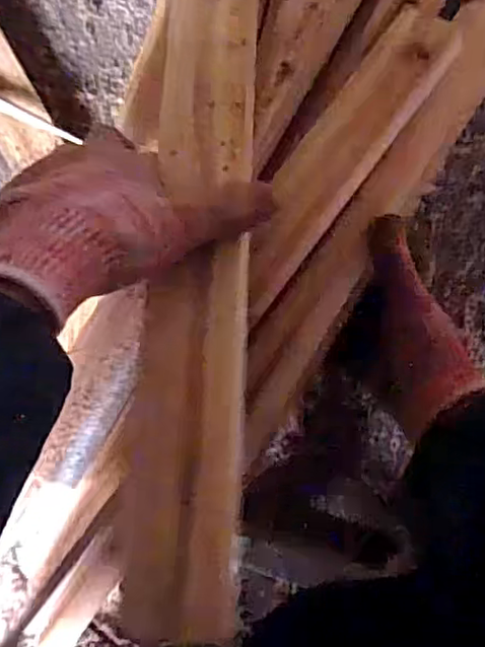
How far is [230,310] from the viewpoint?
1.085ft

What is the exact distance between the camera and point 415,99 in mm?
373

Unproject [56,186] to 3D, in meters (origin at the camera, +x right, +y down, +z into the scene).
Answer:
(-0.089, -0.067, 0.310)

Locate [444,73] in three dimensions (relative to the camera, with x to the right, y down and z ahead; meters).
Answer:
(0.128, -0.159, 0.383)

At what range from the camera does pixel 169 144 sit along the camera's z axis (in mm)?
365

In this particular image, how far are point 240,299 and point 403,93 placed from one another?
161 millimetres

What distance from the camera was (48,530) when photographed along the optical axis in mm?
366

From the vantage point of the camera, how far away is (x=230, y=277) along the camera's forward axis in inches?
13.10

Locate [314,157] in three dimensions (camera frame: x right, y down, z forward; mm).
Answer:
(43, -100, 372)

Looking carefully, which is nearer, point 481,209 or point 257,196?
point 257,196

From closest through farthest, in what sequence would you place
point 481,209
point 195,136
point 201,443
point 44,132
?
point 201,443 → point 195,136 → point 44,132 → point 481,209

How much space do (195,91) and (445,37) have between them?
154 millimetres

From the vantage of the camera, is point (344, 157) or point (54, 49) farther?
point (54, 49)

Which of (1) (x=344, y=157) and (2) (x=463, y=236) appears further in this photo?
(2) (x=463, y=236)

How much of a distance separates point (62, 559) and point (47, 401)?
0.108 metres

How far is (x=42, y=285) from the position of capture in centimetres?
27.7

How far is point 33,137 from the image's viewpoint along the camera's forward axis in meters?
0.457

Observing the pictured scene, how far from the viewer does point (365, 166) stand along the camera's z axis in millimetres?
375

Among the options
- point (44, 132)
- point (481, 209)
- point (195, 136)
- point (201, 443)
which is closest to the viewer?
point (201, 443)

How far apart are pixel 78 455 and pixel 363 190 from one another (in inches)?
8.93

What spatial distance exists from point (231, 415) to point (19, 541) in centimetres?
14.8

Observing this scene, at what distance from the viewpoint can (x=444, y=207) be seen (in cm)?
50.3

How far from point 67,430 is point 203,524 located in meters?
0.098
